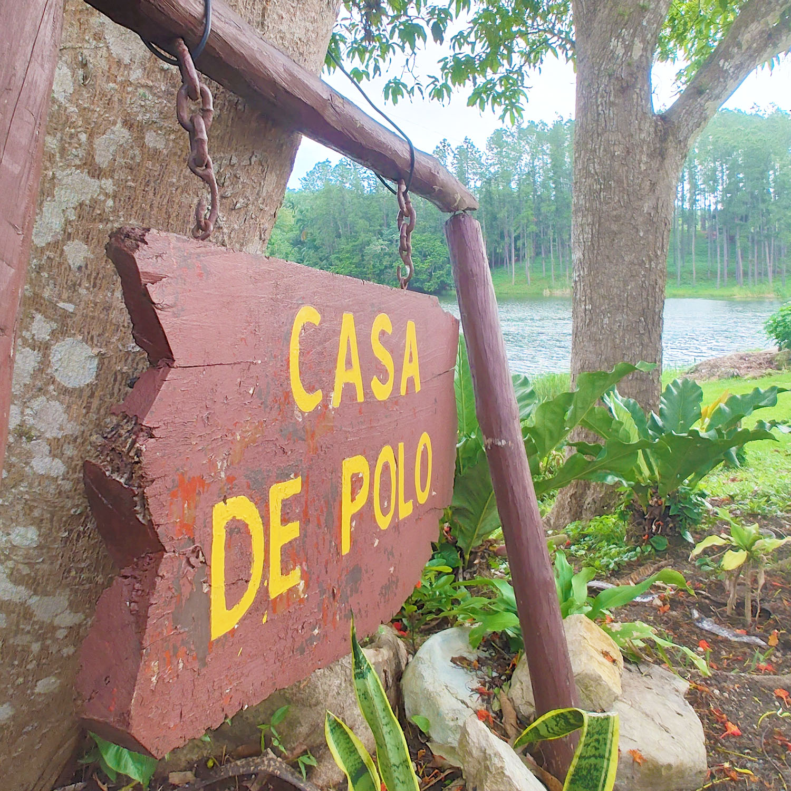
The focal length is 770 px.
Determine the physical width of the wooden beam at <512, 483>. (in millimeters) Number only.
71
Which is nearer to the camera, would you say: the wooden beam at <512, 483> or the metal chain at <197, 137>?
metal chain
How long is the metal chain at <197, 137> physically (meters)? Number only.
0.249
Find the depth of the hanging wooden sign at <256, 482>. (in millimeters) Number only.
976
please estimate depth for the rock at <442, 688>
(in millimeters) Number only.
1677
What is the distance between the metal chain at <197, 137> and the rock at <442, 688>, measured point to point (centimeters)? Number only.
125.4
